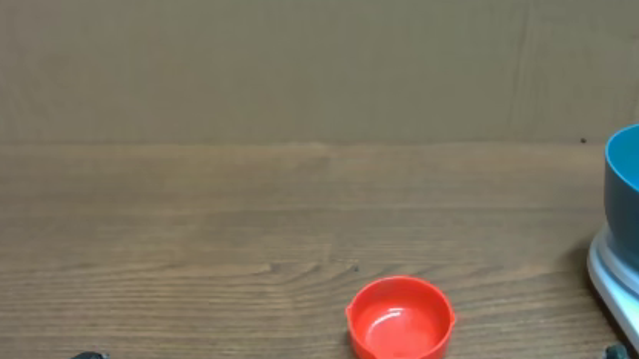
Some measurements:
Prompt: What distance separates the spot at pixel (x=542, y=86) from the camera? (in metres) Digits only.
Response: 0.573

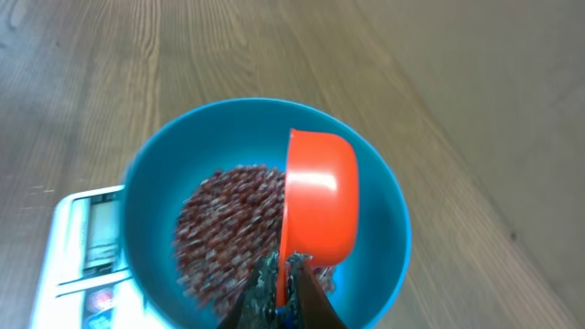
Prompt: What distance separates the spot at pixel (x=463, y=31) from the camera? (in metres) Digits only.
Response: 0.382

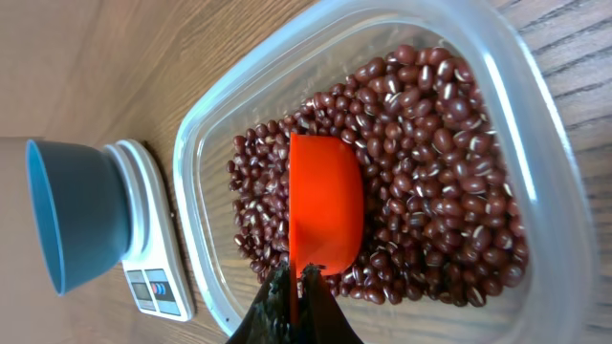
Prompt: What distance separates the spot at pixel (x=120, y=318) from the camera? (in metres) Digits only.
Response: 0.556

